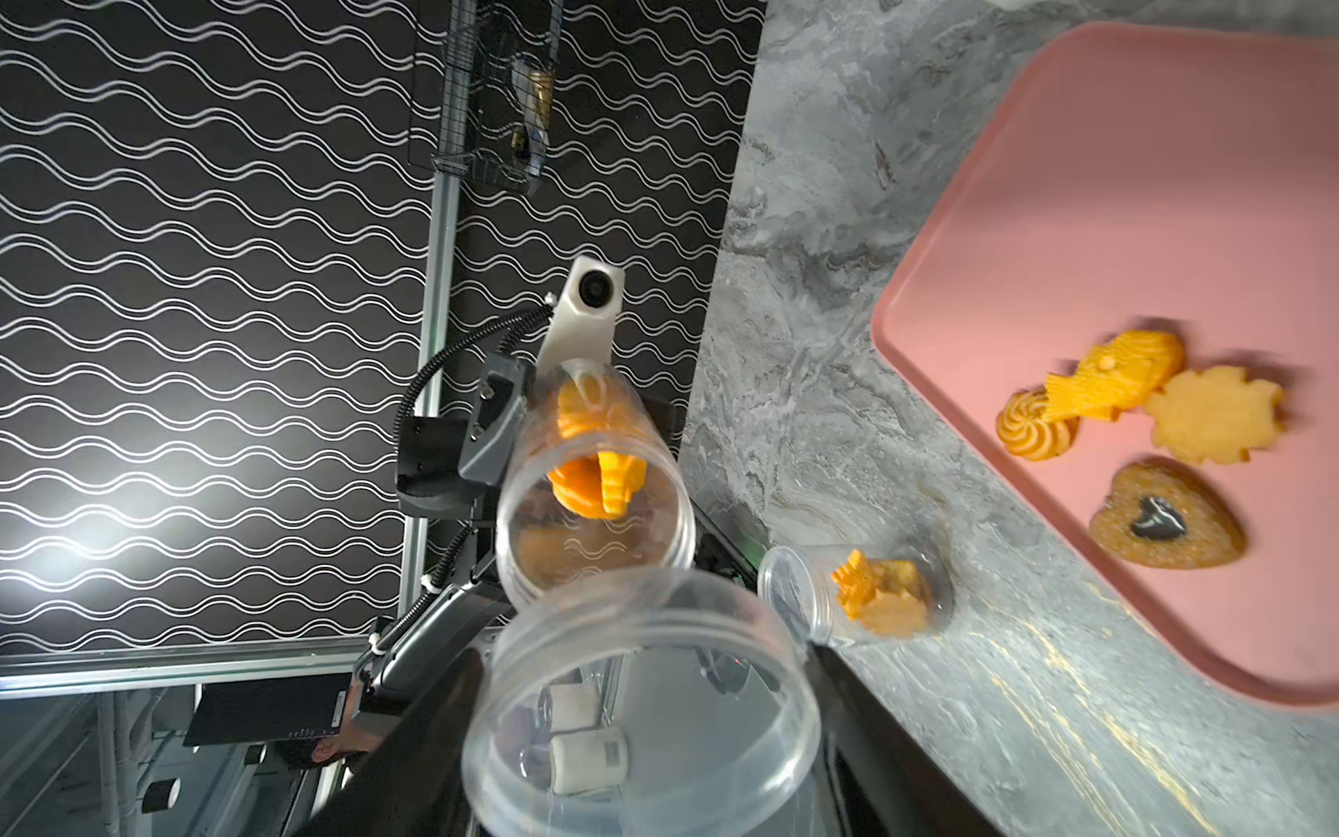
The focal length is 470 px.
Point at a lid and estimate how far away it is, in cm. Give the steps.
Pixel: (637, 695)
Endpoints: (477, 702), (816, 702)
Apparent size = 816 − 477 = 339 px
Physical size ≈ 5.6 cm
Depth = focal length × physical size ÷ apparent size = 470 × 5.6 ÷ 339 = 7.8 cm
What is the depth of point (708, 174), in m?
0.752
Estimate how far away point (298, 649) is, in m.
0.678
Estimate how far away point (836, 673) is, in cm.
8.4
